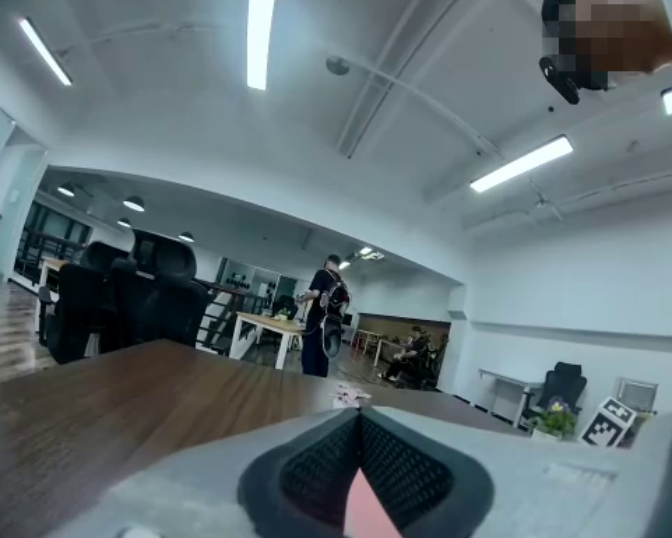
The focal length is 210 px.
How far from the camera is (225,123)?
8.849ft

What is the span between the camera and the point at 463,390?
9.341ft

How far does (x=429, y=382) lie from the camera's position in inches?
139.55

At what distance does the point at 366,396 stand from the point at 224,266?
17.826 feet

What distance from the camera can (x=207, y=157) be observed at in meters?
2.617

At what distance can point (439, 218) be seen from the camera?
3.417 m

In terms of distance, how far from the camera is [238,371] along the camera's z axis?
55.3 cm

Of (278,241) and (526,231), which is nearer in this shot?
(526,231)

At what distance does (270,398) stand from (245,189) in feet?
9.389

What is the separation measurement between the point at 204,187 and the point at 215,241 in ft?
8.185

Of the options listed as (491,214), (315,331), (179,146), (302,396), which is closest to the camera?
(302,396)

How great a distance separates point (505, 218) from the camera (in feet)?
8.820

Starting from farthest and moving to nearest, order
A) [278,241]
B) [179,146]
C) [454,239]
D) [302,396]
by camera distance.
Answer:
1. [278,241]
2. [454,239]
3. [179,146]
4. [302,396]

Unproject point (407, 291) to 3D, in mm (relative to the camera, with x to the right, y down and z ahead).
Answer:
(1875, 568, 5306)

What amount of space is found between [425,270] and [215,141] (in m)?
3.823

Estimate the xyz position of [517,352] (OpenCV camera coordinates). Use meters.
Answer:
(2.586, 1.124, 2.217)

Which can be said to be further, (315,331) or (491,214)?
(491,214)

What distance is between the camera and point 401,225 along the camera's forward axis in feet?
10.558

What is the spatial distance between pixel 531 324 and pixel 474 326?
3.617 ft

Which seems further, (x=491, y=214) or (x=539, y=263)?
(x=491, y=214)

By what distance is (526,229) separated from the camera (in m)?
2.567

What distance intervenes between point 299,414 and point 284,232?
16.466 ft

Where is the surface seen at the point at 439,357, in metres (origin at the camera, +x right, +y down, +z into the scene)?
(1.855, 1.554, 3.282)
